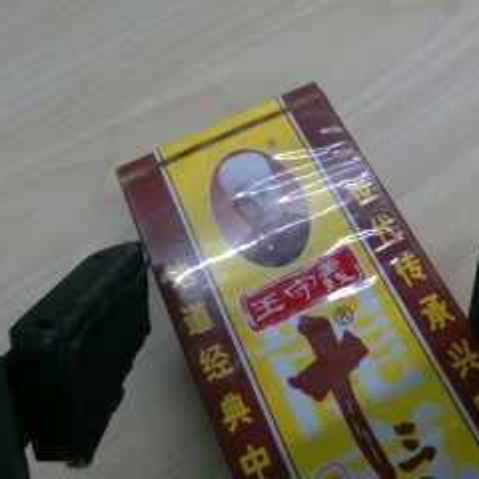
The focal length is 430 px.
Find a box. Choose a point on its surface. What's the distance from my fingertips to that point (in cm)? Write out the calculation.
Where the fingertips would meet: at (308, 268), depth ≈ 11.4 cm
Box: at (318, 300), depth ≈ 9.9 cm
Ahead = object depth − fingertip depth = 9.9 − 11.4 = -1.5 cm
Right of the fingertips ≈ 0.1 cm
Down from the fingertips ≈ 0.6 cm
Total distance = √(ahead² + right² + down²) = √((-1.5)² + 0.1² + 0.6²) = 1.6 cm
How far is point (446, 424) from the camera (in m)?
0.088
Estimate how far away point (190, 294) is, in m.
0.099
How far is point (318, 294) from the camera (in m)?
0.099
